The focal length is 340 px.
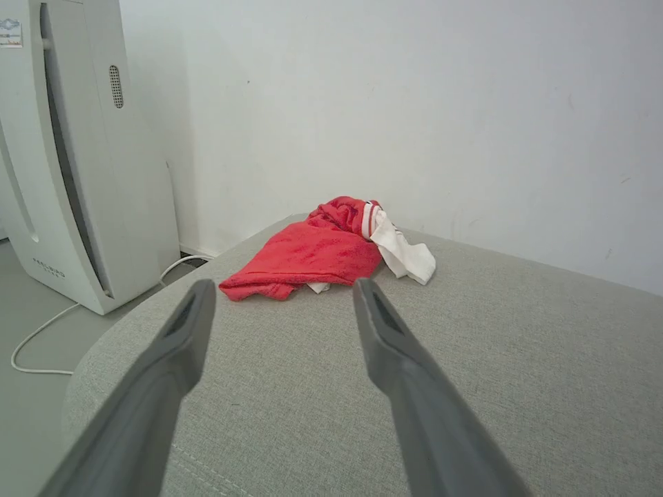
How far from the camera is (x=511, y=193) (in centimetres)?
68.9

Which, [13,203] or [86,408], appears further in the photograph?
[13,203]

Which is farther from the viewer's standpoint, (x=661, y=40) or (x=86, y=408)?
(x=661, y=40)

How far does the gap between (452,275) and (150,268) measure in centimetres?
91.2

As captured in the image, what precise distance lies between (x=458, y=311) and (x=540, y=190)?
42.6 centimetres

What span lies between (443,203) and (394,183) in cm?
11.4

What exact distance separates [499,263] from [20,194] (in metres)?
1.090

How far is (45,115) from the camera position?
0.632m

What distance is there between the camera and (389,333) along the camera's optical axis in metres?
0.084

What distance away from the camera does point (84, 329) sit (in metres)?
0.863

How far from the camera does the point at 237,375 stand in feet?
0.945

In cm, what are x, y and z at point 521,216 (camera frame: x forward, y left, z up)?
(69.5, -36.8, 6.2)

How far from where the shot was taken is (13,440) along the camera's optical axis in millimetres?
570

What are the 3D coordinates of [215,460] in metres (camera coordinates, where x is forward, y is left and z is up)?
(0.229, 0.083, -0.154)

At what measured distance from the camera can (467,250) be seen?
0.538m

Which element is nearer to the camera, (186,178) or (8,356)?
(8,356)

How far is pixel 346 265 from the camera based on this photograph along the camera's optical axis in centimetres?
39.8

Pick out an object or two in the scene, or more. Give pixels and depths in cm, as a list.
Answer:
- small sticker (9,32): 58.3 cm
